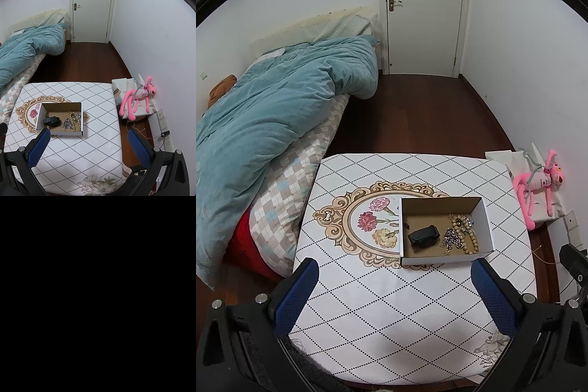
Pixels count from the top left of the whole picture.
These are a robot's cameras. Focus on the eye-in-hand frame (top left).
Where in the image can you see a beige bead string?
(77, 122)

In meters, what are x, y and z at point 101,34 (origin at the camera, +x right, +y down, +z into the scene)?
(0.131, -1.527, 1.878)

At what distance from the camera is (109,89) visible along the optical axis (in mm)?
522

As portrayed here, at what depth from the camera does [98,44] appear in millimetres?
1958

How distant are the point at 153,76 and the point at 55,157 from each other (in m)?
0.950

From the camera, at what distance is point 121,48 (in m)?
1.449

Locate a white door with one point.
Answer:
(91, 21)

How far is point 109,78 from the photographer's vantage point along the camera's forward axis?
1.272m

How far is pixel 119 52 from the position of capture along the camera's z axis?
61.30 inches

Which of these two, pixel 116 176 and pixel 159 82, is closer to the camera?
pixel 116 176

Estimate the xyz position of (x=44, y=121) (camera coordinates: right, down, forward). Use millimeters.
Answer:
(-209, 89, 311)

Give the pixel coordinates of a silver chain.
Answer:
(67, 123)

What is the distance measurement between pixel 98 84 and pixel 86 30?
193.8cm

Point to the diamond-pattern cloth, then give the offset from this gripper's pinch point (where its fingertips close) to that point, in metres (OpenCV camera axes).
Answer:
(89, 151), offset (-0.017, 0.166, 0.196)

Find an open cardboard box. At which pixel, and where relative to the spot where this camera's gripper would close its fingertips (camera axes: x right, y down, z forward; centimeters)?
(39, 116), offset (-22.0, 3.0, 18.9)

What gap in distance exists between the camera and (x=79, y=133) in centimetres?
31.5

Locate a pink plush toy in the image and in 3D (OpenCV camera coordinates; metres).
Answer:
[139, 96], at (0.384, -0.015, 0.798)

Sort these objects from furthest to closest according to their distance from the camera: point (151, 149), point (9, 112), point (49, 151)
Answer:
point (9, 112)
point (49, 151)
point (151, 149)

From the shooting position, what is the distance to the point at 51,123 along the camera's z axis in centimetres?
32.9

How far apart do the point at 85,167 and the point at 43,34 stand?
4.670 ft

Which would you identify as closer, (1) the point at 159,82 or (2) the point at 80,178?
(2) the point at 80,178

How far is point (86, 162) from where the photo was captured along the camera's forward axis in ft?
0.962

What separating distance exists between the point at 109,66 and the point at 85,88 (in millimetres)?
1057
